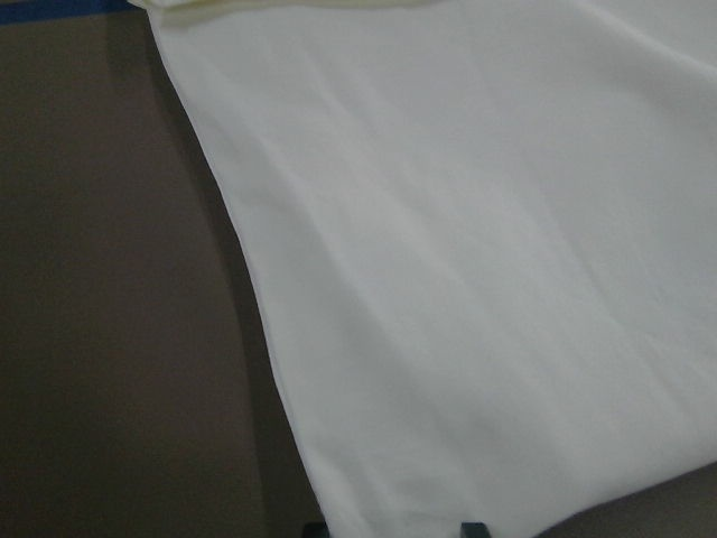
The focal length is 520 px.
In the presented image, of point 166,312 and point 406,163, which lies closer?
point 166,312

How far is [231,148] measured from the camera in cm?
20.8

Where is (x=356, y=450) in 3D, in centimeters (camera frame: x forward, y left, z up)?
(18.5, 0.1, -6.3)

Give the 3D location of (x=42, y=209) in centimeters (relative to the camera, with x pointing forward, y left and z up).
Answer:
(19.5, 11.9, 2.4)

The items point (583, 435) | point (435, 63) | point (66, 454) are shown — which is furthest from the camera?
point (435, 63)

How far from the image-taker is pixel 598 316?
0.214m

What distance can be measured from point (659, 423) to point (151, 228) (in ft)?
0.692

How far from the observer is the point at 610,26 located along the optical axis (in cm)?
24.5

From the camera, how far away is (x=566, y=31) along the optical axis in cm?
24.1

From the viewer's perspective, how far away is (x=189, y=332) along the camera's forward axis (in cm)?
19.1

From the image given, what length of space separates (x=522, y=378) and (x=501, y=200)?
73 mm

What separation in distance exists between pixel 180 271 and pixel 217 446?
6.5 centimetres

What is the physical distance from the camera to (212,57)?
0.711 ft

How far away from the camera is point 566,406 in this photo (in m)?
0.203

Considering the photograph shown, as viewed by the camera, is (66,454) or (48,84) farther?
(48,84)

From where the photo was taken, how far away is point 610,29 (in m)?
0.245

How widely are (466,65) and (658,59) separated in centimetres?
9.5

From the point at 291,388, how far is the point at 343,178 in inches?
3.31

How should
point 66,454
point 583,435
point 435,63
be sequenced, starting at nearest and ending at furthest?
point 66,454, point 583,435, point 435,63

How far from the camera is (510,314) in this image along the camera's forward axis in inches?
8.09

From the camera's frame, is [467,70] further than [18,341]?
Yes

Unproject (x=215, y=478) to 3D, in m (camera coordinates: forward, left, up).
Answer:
(0.181, 0.050, -0.071)

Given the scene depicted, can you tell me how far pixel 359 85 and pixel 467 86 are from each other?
0.049 m
